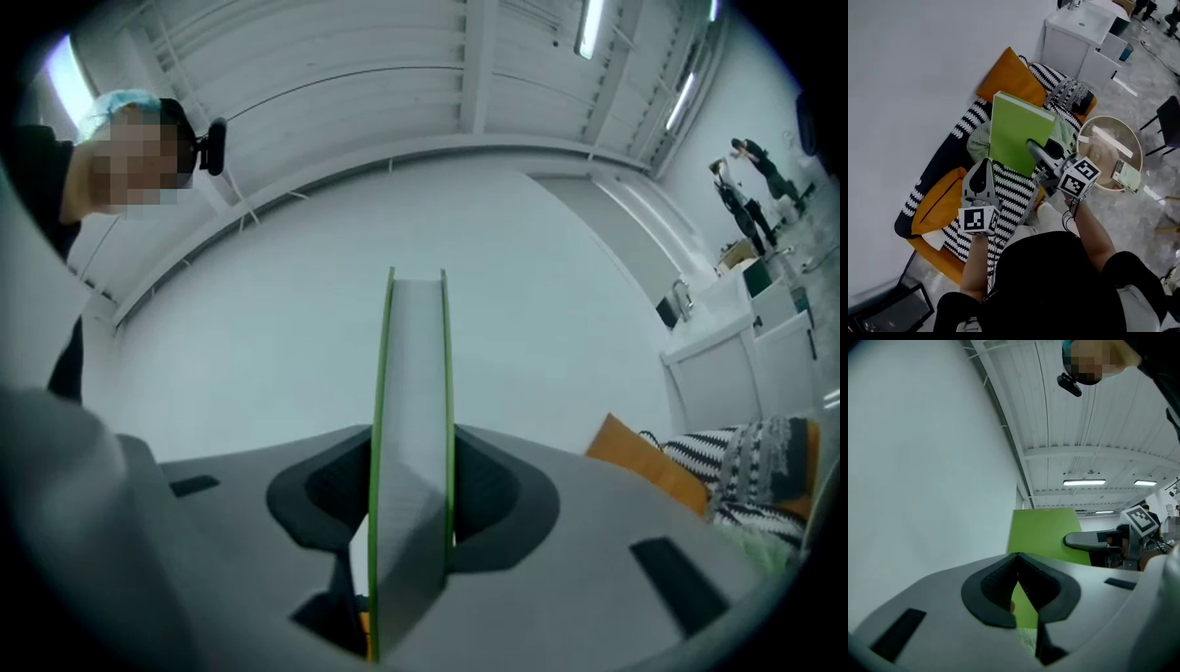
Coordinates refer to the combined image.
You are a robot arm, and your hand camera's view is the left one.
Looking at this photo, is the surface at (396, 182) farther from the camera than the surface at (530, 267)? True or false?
true
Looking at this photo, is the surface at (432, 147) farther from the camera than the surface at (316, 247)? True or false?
true
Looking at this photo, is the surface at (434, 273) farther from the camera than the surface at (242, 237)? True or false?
false
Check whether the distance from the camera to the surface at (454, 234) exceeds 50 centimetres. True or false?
true
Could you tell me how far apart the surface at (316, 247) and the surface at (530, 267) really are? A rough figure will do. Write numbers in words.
one hundred six centimetres
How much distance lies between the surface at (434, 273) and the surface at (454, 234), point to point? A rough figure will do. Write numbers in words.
twenty-eight centimetres
